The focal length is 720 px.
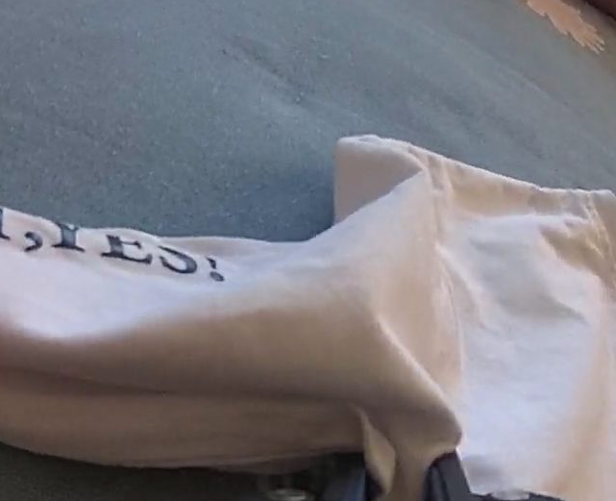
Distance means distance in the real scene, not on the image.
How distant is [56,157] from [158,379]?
9.8 cm

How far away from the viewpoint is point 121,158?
0.214 m

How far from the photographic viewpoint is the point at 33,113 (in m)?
0.210

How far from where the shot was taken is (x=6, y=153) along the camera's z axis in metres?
0.194

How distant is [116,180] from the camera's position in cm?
20.7

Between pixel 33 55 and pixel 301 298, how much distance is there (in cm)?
15.2

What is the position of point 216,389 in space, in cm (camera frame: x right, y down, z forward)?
(-1.8, 2.7, 13.8)

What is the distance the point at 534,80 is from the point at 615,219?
162 mm

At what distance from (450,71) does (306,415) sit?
0.282m

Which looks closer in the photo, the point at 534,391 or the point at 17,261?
the point at 17,261

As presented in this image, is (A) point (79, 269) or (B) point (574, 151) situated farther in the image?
(B) point (574, 151)

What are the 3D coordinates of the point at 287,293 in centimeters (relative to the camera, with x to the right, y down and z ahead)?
(-0.4, 0.8, 14.0)

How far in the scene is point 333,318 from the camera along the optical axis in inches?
5.54

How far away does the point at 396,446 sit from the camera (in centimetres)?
14.2

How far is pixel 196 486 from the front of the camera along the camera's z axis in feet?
0.485

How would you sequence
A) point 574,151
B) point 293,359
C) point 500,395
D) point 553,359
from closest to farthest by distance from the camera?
1. point 293,359
2. point 500,395
3. point 553,359
4. point 574,151

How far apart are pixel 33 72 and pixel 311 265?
135mm

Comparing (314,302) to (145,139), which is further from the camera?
(145,139)

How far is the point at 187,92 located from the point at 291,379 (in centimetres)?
14.8

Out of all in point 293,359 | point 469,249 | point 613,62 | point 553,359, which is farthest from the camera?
point 613,62

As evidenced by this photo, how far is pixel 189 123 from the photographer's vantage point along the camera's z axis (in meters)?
0.242

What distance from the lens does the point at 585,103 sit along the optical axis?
0.466m

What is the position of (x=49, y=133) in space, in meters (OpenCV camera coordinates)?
(-0.079, -0.036, 0.207)
